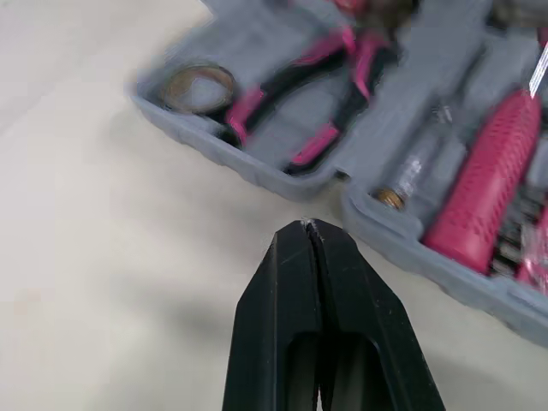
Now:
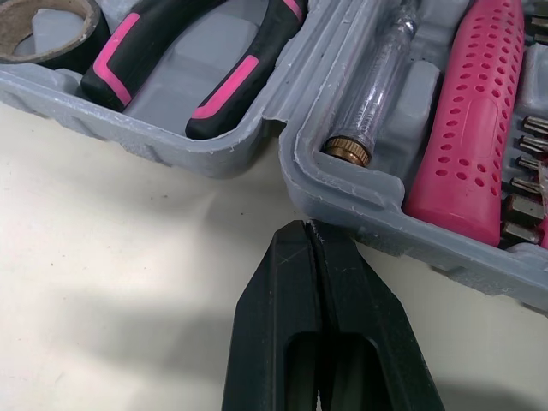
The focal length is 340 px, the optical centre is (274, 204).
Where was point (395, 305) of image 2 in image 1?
on the gripper
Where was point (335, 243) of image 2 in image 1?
on the gripper
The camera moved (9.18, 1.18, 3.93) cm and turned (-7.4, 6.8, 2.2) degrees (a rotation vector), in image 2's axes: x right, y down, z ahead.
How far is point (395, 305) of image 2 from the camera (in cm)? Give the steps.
In image 1: it moves with the camera, so can't triangulate
Estimated depth ≈ 6.2 cm
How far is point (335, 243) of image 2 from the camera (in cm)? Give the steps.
In image 1: it moves with the camera, so can't triangulate
Estimated depth ≈ 7.4 cm
